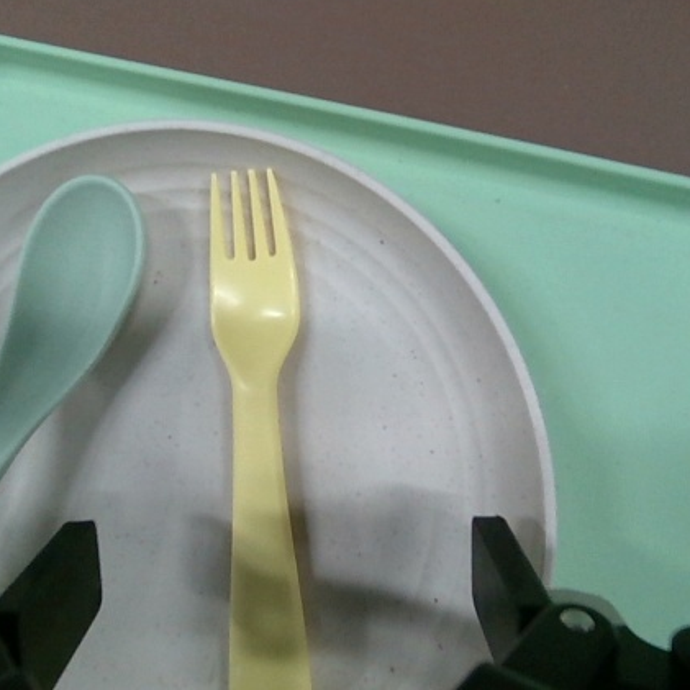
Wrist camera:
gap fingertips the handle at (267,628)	2.7 cm
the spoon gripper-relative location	5.7 cm to the left, 7.2 cm up, 2.3 cm forward
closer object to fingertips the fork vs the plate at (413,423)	The plate
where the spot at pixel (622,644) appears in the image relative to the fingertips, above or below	Below
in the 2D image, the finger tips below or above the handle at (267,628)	Above
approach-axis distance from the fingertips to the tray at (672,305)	1.8 cm
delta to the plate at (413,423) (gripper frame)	3.4 cm to the right, 2.5 cm up, 1.1 cm forward
